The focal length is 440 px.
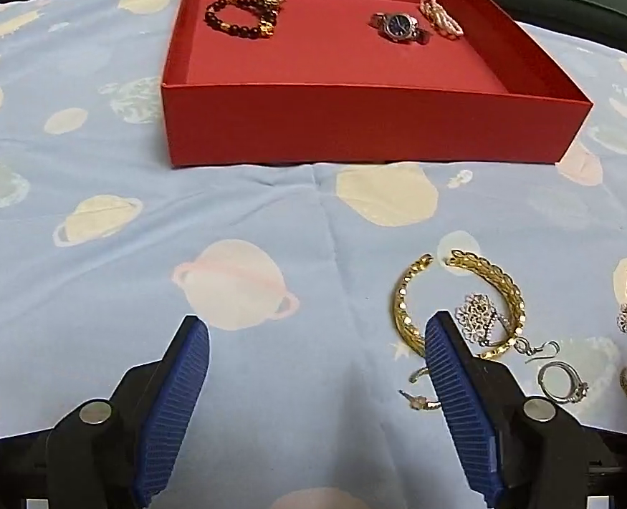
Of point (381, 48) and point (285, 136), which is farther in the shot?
point (381, 48)

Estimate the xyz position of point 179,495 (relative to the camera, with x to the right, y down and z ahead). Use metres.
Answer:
(-0.046, 0.084, 0.132)

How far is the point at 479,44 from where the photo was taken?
32.7cm

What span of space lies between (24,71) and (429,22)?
13.59 inches

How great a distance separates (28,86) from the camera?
245 millimetres

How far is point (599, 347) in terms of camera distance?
181 mm

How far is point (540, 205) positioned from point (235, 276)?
175 millimetres

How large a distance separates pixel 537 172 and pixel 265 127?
0.557 feet

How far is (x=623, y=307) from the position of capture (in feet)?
0.644

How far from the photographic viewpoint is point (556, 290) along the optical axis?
7.83 inches

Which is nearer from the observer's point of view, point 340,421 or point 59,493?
point 59,493

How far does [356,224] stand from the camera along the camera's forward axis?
209mm

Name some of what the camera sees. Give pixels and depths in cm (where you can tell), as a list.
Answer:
- red box (374, 127): 21.3 cm
- dark bead bracelet (241, 16)
- silver ring (560, 381)
- blue planet-print cloth (30, 235): 18.2 cm
- pink pearl bracelet (440, 13)
- gold bangle (460, 306)

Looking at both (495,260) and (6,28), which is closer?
(495,260)

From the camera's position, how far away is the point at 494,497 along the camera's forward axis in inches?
2.62

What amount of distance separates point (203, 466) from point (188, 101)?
149mm

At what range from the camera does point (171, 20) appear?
310 mm

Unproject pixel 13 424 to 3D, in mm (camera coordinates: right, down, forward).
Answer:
(-114, 68, 133)
